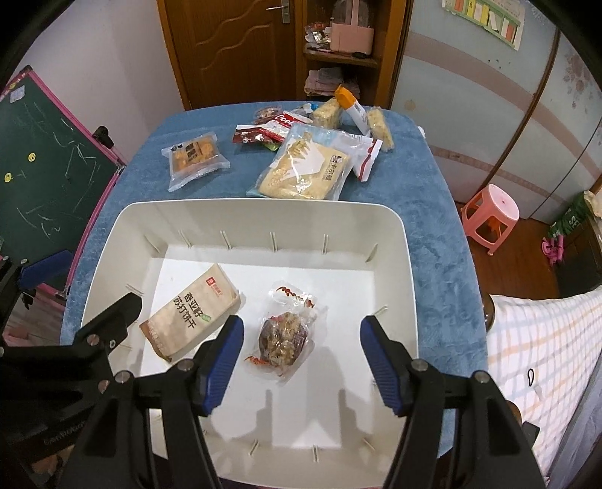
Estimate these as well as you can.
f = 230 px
Guess how far the spot at (166, 218) is from the lens. Approx. 0.237 metres.
Roughly how far is the spot at (166, 218) from the spot at (317, 172) in the actual scene? Approx. 0.197 metres.
how much further is the spot at (230, 102) than the spot at (315, 327) from the cam Approx. 1.087 metres.
whats closer to the camera the spot at (317, 172) or the spot at (278, 124) The spot at (317, 172).
Distance between the spot at (332, 92) and the spot at (278, 124) please Approx. 0.846 metres.
Compute the depth of the spot at (139, 223) in camera coordinates. Approx. 0.236 metres.
How far does the camera sit from the spot at (332, 92)? Approx. 0.920 metres.
